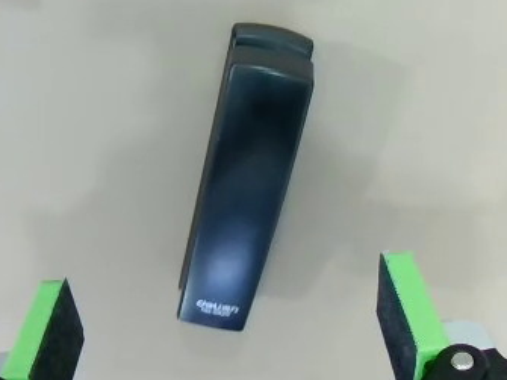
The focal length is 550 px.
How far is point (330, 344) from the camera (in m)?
0.249
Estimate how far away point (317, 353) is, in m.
0.251
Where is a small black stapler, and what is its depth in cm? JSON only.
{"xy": [247, 176], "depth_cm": 18.2}
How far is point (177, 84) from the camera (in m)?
0.227
